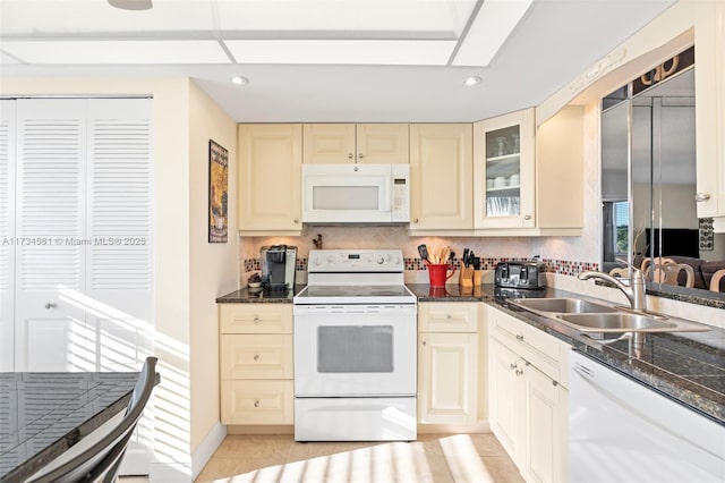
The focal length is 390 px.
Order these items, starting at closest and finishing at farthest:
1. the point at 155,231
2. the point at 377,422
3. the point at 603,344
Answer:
1. the point at 603,344
2. the point at 155,231
3. the point at 377,422

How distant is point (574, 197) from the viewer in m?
2.54

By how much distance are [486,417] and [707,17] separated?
7.42 ft

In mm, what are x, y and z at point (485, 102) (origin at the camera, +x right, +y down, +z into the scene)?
(780, -881, 2471)

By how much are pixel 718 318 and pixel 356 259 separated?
2.09m

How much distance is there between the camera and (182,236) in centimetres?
206

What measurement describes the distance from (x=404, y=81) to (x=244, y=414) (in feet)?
7.39

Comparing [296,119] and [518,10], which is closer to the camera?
[518,10]

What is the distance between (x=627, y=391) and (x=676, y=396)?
0.19 metres

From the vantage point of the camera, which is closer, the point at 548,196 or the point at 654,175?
the point at 654,175

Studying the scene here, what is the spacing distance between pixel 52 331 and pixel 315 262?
163 cm

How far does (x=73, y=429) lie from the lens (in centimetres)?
82

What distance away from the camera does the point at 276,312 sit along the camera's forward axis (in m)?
2.50

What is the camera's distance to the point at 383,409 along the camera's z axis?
2.45 metres

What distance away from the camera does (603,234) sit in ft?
7.64

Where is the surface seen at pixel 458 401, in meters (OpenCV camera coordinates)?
(0.61, 1.03, 2.50)

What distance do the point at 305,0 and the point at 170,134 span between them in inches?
39.8

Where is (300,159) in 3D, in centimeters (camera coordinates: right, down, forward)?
(-45, -60, 286)

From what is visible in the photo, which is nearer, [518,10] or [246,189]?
[518,10]

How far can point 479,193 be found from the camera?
2838 mm

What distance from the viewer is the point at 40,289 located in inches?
81.3

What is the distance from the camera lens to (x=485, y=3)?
1.46 meters

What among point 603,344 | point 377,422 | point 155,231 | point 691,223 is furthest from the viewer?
point 377,422
